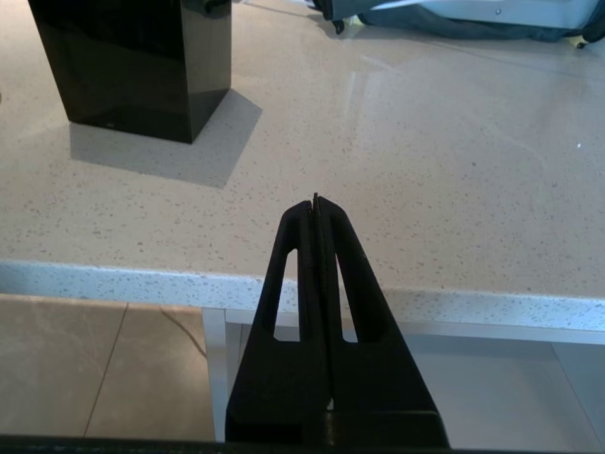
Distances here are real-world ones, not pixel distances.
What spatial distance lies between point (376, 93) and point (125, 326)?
3.411 feet

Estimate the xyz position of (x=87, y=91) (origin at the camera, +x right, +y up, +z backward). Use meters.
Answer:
(-0.195, 0.123, -0.354)

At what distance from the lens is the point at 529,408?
0.824 m

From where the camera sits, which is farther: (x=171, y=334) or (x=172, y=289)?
(x=171, y=334)

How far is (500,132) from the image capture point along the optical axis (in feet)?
1.491

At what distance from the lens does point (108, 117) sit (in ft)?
1.214

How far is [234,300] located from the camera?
28.9 centimetres

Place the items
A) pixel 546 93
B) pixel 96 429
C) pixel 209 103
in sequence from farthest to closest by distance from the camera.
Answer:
pixel 96 429
pixel 546 93
pixel 209 103

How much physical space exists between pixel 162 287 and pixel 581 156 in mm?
437

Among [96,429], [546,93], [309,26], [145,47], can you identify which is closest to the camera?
[145,47]

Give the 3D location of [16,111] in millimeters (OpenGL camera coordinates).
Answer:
(-282, 114, -382)

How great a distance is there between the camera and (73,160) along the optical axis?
0.342 m

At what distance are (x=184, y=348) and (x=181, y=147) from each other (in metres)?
0.932

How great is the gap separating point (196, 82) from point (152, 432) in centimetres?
97.3

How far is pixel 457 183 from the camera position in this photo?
1.240 feet

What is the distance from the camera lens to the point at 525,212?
1.177 ft

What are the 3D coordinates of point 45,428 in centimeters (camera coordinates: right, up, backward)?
(-65.4, -51.2, -98.6)

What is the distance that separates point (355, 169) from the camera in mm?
377

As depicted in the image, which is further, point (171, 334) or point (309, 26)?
point (171, 334)

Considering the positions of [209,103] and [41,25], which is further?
[209,103]

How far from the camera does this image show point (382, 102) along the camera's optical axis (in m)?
0.473

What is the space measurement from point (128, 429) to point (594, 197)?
109.8 centimetres

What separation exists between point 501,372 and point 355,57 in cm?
68.2
